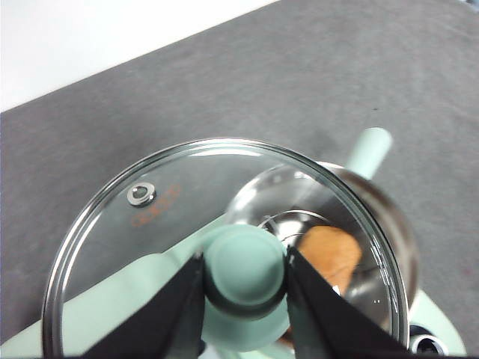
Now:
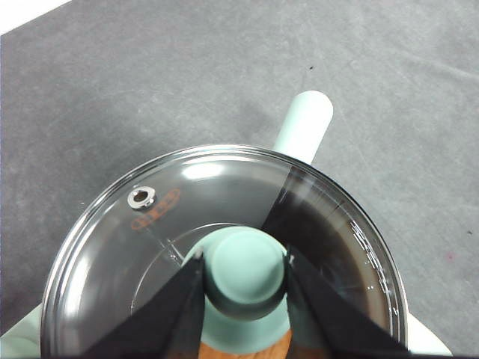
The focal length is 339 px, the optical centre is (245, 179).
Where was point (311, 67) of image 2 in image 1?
[375, 109]
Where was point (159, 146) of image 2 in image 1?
hidden
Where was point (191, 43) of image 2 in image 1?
[283, 77]
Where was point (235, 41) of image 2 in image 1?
[317, 80]
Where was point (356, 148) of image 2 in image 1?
[403, 177]
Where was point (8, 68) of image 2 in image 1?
[151, 79]
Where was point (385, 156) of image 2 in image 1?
[425, 187]
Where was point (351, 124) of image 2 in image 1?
[401, 158]
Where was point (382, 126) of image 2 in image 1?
[426, 163]
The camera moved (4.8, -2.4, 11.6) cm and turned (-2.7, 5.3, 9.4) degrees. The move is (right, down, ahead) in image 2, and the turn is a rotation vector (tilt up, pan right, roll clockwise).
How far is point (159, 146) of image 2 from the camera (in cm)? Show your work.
Match in image 1: hidden, so can't triangulate
Estimated depth ≈ 34.9 cm
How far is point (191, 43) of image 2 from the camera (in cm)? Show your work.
Match in image 1: (283, 77)
Lens distortion: small
With the camera's turn undone = (283, 77) rotated by (2.7, -5.3, -9.4) degrees = (233, 57)
Parallax in x = 233 - 191 = 42 px
Pixels from centre = 233 - 245 = -12 px
Depth = (focal length × move right - pixels from centre × move ahead) / parallax = (339 × 4.8 - (-12) × 11.6) / 42 = (1627.2 - (-139.2)) / 42 = 1766.4 / 42 = 42.1 cm
